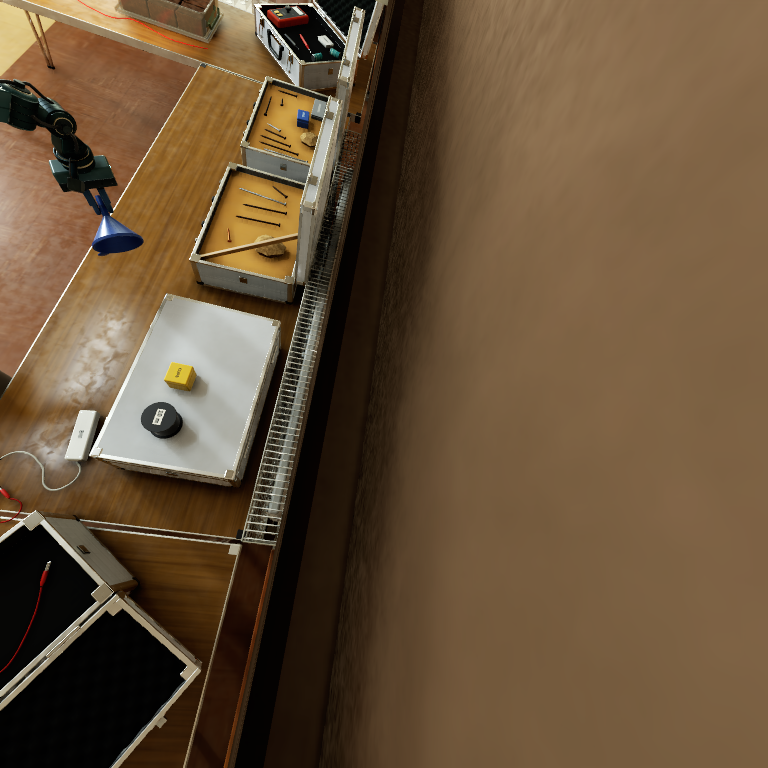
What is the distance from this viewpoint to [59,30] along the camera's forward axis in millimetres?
2425

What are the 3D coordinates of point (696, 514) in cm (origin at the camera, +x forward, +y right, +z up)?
(27.7, 23.8, -9.9)

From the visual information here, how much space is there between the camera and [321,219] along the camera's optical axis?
4.102ft

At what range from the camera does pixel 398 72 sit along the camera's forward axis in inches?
127.97

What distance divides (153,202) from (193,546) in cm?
115.7

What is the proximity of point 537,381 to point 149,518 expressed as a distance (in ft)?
3.180

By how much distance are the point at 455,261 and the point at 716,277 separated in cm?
73.4

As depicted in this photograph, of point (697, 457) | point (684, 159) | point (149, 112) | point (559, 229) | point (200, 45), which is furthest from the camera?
point (149, 112)

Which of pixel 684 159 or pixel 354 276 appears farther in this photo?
pixel 354 276

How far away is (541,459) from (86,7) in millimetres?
2528

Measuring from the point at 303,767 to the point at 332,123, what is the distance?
2165mm

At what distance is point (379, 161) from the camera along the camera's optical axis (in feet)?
8.941

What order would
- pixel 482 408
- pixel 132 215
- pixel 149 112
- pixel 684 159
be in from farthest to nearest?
1. pixel 149 112
2. pixel 132 215
3. pixel 482 408
4. pixel 684 159

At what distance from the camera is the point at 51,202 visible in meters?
1.938

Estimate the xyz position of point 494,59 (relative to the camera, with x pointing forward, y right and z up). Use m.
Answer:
(1.015, 0.308, 0.906)

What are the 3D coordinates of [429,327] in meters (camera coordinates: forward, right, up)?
(1.103, 0.138, 0.171)

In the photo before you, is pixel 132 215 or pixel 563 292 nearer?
pixel 563 292

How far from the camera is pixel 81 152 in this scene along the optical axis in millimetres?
790

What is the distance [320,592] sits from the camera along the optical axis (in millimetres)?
1559

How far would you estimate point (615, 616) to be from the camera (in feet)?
1.064

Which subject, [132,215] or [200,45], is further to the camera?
[200,45]

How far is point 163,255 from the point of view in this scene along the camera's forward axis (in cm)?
121.0

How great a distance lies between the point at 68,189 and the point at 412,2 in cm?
476.1
